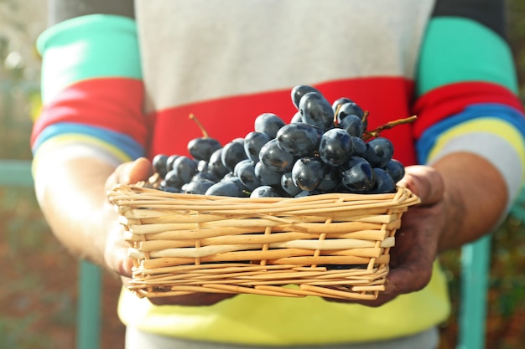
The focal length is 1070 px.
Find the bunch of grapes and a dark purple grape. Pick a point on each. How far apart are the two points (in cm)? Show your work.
Bunch of grapes: at (291, 155), depth ≈ 86.0 cm
Dark purple grape: at (299, 139), depth ≈ 85.2 cm
Gap across the image ≈ 1.4 cm
Depth gap = 86.0 - 85.2 = 0.8 cm
Total distance = √(gap across the image² + depth gap²) = √(1.4² + 0.8²) = 1.6 cm
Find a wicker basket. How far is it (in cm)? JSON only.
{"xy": [260, 243], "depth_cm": 85.6}
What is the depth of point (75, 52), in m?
1.194
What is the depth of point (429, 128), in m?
1.176
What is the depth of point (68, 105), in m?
1.162
